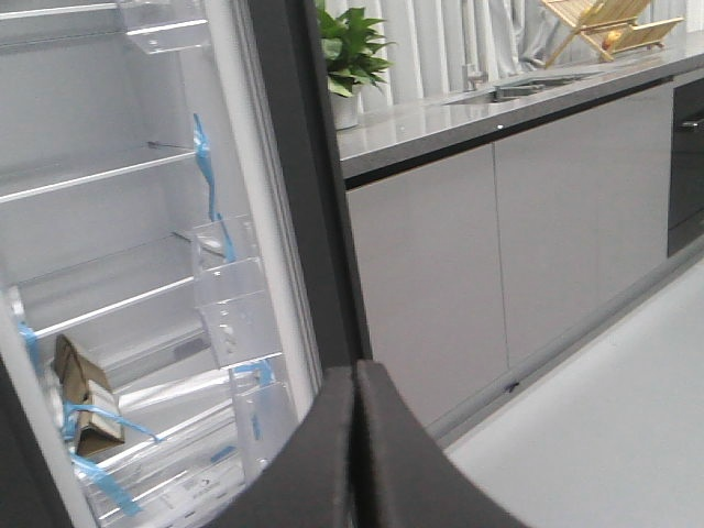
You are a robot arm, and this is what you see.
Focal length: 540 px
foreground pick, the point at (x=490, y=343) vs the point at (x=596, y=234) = point at (x=490, y=343)
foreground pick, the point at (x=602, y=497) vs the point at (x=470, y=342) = point at (x=602, y=497)
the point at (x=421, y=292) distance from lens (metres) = 1.4
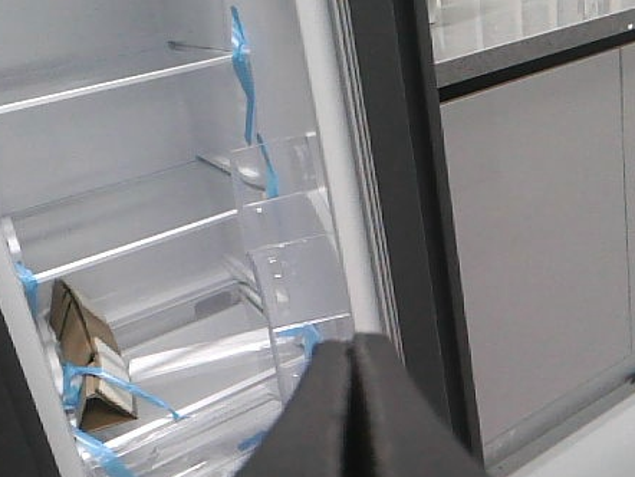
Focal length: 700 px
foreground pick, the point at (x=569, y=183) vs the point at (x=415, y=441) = point at (x=415, y=441)
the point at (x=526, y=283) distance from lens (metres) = 1.3
